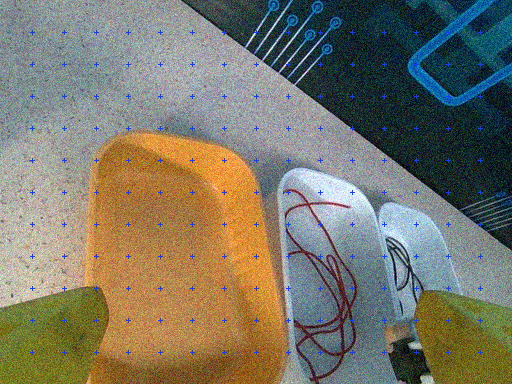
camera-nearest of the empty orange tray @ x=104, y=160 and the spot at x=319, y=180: The empty orange tray @ x=104, y=160
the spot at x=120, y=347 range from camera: 0.26 metres
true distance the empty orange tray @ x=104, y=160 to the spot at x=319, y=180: 0.26 metres
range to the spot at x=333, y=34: 0.49 metres
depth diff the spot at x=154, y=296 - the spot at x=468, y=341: 0.22 metres
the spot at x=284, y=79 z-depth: 0.56 metres
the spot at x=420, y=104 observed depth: 0.55 metres
